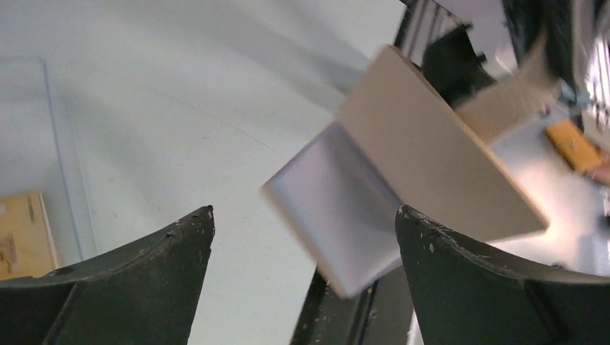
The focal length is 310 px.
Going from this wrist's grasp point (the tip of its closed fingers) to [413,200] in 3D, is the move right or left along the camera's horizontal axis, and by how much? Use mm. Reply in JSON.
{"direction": "right", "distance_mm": 59}

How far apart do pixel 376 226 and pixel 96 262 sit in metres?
0.15

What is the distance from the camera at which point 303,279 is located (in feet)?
1.17

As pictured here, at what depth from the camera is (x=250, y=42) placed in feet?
1.46

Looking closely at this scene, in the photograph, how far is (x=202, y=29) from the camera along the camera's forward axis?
1.391 ft

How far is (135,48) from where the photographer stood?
38.0 centimetres

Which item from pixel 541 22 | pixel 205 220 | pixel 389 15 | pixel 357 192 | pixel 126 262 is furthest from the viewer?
pixel 389 15

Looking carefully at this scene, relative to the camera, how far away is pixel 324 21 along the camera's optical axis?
0.51 meters

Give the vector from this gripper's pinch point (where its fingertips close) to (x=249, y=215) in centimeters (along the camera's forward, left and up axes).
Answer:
(20.9, 6.6, -3.0)

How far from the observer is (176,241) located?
0.347ft

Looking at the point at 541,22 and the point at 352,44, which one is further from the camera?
the point at 352,44

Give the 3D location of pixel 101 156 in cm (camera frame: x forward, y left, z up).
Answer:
(32.4, 21.8, 1.8)

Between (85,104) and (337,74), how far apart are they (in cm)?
33.5

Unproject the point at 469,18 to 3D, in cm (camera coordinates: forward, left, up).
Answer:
(64.7, -34.2, 32.7)

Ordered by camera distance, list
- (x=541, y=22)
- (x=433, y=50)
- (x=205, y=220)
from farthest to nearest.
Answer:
(x=433, y=50), (x=205, y=220), (x=541, y=22)

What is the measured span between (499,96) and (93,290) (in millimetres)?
144

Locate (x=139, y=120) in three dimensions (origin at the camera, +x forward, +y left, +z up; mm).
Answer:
(351, 192, 60)

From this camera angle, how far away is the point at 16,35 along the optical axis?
0.34 m

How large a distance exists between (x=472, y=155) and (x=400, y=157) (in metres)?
0.04

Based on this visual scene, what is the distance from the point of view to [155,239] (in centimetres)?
10.0

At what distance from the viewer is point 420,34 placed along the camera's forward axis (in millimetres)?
588

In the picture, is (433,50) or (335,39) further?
(335,39)

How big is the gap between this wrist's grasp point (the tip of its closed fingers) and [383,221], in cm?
6.3

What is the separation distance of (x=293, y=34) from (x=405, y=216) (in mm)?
420

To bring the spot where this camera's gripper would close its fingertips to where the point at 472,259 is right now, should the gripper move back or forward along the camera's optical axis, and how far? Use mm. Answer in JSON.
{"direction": "back", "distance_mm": 67}

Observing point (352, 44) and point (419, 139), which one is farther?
point (352, 44)

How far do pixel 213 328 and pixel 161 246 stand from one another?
25.4 cm
